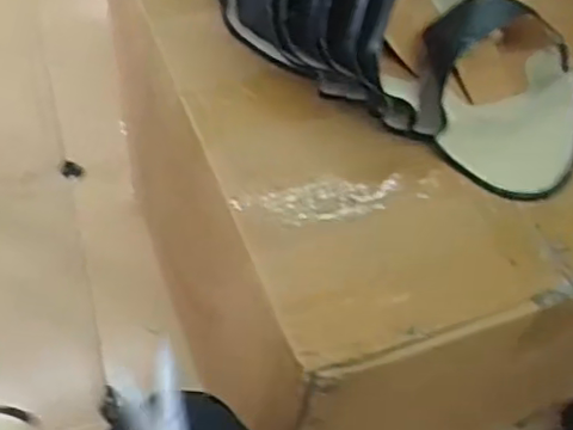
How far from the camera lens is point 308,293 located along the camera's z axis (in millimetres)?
593

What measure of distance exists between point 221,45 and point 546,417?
0.80m

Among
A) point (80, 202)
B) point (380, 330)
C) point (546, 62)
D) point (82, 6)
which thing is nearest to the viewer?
point (380, 330)

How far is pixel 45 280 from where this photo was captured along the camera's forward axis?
1.23 meters

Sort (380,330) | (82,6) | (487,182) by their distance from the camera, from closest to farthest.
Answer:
(380,330) → (487,182) → (82,6)

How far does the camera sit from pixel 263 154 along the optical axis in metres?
0.66

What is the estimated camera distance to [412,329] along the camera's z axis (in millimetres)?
580

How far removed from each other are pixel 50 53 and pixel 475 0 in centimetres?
104.2

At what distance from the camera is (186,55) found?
713 mm

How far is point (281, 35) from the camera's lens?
663 mm

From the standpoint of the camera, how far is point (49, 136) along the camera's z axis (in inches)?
55.54

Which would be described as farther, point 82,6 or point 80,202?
point 82,6

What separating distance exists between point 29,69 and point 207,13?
88.2 cm

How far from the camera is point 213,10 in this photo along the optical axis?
29.51 inches

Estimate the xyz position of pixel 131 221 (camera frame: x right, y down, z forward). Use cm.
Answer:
(-27.9, 1.3, 129.4)

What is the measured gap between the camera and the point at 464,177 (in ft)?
2.23

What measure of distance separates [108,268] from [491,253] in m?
0.82

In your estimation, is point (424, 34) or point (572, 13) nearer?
point (424, 34)

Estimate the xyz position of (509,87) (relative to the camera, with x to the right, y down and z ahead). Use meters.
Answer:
(0.218, -0.124, 0.732)

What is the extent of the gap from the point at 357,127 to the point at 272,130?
0.264ft

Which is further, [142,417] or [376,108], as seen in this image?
[376,108]

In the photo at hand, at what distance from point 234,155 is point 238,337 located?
0.18 meters

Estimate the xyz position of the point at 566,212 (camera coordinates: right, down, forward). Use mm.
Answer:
(255, -2, 676)
